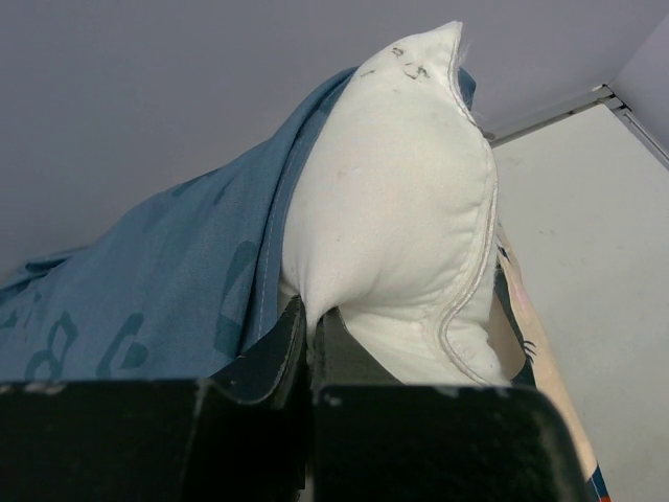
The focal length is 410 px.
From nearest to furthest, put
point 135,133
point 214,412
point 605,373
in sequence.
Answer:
point 214,412 → point 135,133 → point 605,373

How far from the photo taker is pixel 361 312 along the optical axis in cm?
14.5

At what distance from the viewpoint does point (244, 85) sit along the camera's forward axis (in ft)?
1.277

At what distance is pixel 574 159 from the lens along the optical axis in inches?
27.82

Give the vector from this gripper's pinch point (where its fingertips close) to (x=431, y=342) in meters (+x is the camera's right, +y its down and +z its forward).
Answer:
(0.042, 0.014, 0.002)

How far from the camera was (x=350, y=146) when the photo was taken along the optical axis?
0.501 ft

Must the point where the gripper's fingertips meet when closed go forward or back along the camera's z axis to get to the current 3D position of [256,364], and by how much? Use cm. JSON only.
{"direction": "back", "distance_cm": 6.5}

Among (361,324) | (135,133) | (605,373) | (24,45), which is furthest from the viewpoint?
(605,373)

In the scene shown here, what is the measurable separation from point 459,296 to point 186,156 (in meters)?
0.369

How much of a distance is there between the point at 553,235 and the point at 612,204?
13.0cm

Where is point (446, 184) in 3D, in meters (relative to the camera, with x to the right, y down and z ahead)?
(0.043, -0.027, 0.152)

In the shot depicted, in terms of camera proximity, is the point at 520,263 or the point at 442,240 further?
the point at 520,263

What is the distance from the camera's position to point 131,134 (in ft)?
1.247

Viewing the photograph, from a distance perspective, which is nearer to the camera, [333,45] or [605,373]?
[333,45]

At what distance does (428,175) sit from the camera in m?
0.151

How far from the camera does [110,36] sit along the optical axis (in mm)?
294

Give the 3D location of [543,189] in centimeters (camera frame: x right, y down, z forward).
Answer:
(35.2, -11.3, 67.7)

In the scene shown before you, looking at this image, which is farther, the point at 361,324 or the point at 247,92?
the point at 247,92

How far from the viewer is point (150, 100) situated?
1.175ft

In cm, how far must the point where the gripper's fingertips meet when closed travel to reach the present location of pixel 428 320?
4.2

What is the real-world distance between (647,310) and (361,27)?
1.855 feet

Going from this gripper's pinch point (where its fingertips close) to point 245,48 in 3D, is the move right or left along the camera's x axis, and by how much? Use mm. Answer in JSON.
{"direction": "left", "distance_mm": 72}

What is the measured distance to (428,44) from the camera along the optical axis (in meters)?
0.180

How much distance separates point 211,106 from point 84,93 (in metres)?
0.109

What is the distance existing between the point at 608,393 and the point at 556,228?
252 millimetres

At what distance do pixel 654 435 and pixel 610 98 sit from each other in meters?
0.599

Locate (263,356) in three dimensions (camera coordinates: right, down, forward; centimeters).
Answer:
(-1.5, 2.2, 8.9)
